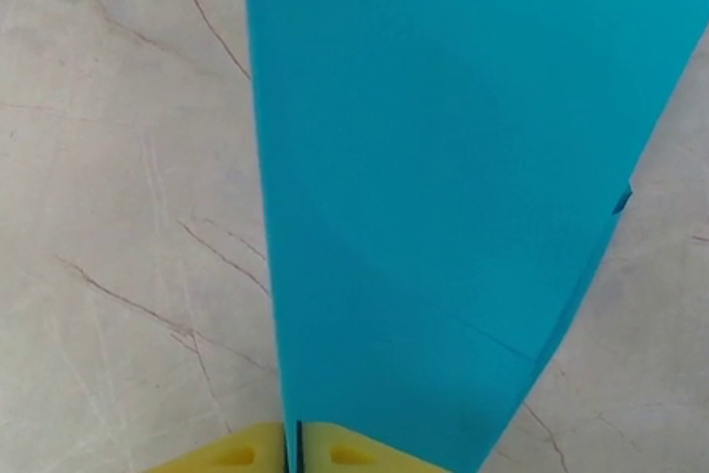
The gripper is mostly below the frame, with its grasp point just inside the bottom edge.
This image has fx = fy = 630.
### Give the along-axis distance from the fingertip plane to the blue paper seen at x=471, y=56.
6 centimetres

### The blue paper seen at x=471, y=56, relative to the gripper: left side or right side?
Right

